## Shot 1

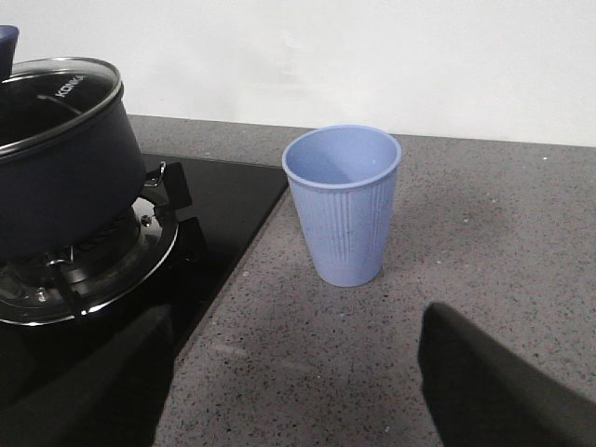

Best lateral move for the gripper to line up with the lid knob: left.
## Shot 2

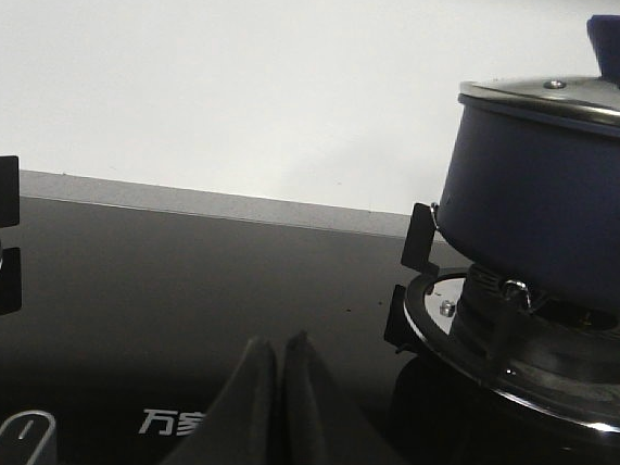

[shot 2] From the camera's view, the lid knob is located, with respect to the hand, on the right.
